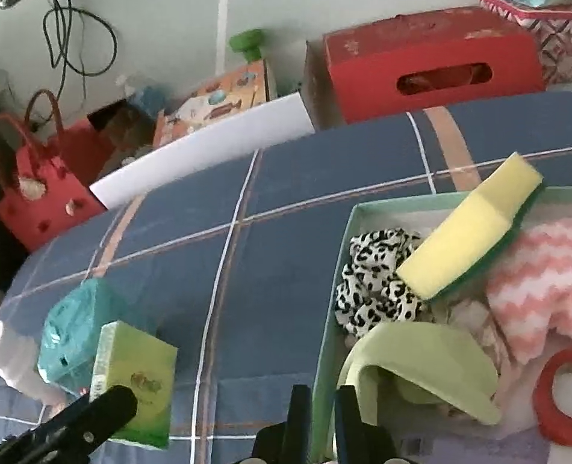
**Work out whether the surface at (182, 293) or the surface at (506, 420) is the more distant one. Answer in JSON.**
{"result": "surface at (182, 293)"}

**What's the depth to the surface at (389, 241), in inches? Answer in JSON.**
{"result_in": 9.0}

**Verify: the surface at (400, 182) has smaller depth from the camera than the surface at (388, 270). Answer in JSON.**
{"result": false}

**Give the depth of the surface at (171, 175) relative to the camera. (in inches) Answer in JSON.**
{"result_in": 22.7}

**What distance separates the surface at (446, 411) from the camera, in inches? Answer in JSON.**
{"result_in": 6.3}

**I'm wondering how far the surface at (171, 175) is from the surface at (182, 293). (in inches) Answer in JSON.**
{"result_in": 11.5}

